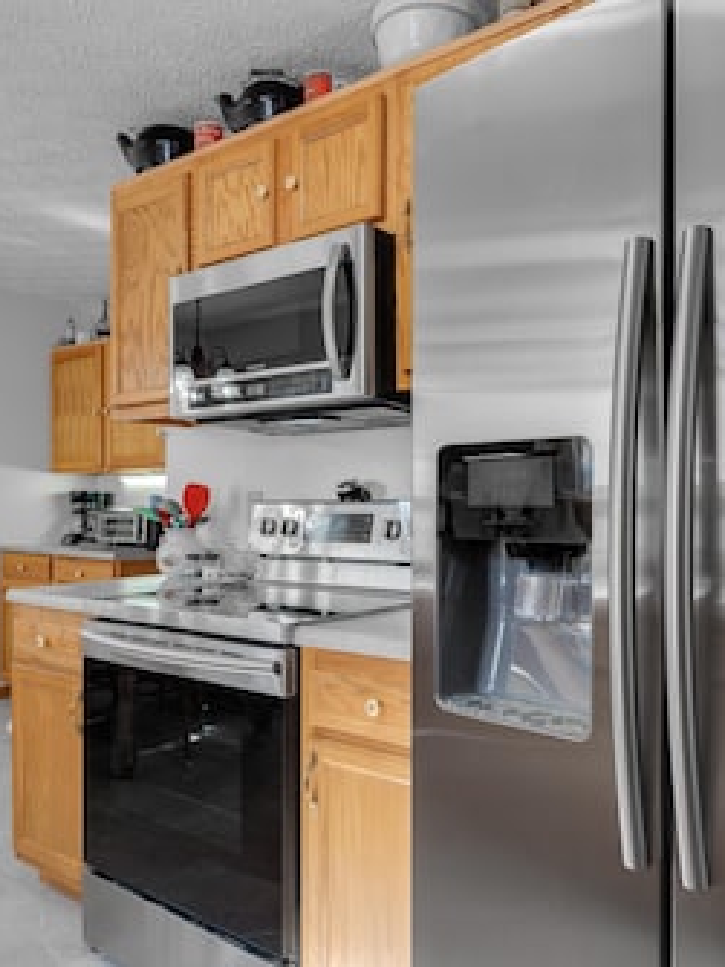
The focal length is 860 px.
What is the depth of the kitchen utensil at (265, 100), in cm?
237.3
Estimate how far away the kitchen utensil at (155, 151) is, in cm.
268.0
